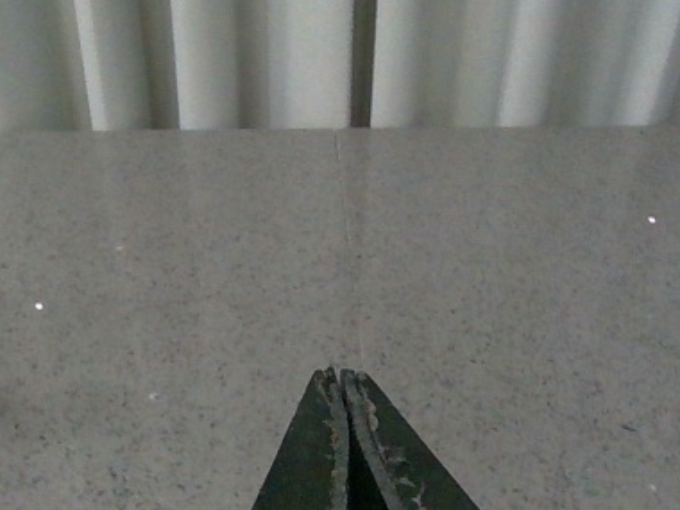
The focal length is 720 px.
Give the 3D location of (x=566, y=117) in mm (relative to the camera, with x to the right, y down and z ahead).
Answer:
(216, -133, 711)

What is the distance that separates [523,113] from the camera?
0.69m

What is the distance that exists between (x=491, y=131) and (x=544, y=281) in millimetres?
245

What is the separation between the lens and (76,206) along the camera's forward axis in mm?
528

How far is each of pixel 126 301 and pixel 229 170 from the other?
19.1 centimetres

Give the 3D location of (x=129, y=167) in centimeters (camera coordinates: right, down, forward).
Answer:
(-17.9, -7.5, 58.8)

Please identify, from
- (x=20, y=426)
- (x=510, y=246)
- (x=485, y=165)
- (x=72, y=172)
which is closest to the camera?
(x=20, y=426)

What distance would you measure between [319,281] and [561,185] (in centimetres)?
24.2

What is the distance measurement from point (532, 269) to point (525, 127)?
247 mm

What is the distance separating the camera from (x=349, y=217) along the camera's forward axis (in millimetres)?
534

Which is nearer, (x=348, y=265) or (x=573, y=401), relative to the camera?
(x=573, y=401)

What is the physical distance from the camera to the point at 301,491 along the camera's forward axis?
74mm

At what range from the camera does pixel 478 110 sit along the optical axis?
70.3 cm

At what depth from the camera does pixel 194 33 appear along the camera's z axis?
0.62m

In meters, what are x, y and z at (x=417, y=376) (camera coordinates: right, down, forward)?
(0.041, 0.065, 0.390)

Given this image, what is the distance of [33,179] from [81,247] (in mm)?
124

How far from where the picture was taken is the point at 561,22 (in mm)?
642

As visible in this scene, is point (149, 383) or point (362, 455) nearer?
point (362, 455)

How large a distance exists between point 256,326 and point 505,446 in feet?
0.50

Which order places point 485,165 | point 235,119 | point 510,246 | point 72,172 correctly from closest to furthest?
point 510,246 → point 72,172 → point 485,165 → point 235,119

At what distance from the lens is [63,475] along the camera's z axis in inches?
12.49

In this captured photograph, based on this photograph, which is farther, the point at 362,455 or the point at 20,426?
the point at 20,426

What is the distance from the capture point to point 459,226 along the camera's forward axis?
1.732ft
